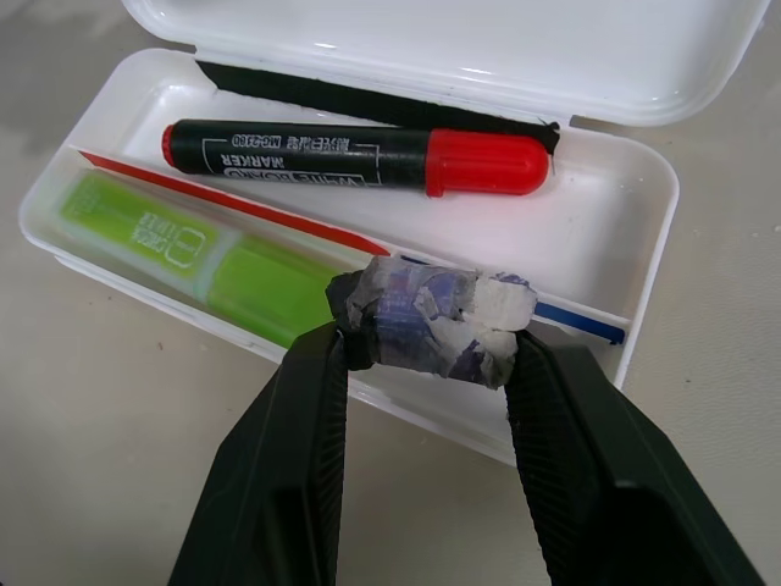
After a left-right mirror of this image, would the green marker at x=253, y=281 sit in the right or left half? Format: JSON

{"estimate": "right"}

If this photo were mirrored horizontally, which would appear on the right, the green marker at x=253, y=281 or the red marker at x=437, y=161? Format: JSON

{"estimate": "the green marker"}

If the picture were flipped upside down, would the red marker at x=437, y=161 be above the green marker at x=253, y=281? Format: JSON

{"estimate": "no"}

